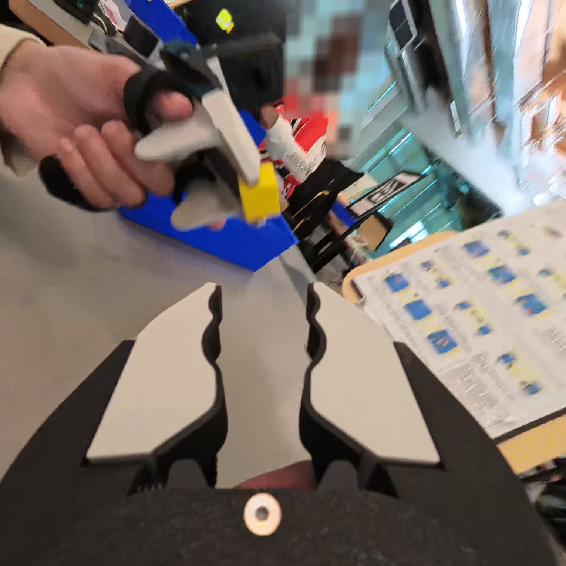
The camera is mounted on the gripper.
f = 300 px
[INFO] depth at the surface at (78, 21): 62.8 cm
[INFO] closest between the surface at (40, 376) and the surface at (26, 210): the surface at (40, 376)
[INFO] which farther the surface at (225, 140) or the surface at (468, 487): the surface at (225, 140)
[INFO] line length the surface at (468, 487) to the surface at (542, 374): 46.2 cm
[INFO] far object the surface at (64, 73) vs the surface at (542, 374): the surface at (542, 374)
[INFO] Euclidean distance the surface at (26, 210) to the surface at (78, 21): 60.2 cm
